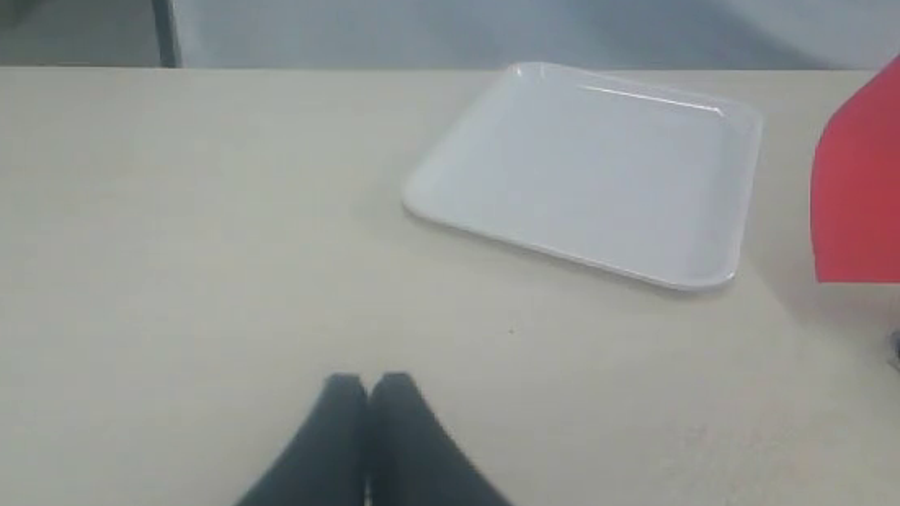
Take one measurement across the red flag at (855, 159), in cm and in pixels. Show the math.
Real size ≈ 9.1 cm
Opposite edges: (855, 93), (855, 281)
Size in pixels = 281 - 93 = 188 px
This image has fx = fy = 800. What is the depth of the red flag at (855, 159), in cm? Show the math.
Depth = focal length * real size / size in pixels = 800 * 9.1 / 188 = 38.7 cm
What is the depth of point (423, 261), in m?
0.454
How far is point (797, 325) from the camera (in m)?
0.413
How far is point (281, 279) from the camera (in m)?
0.439
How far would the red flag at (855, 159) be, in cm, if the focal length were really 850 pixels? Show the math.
Depth = focal length * real size / size in pixels = 850 * 9.1 / 188 = 41.1 cm
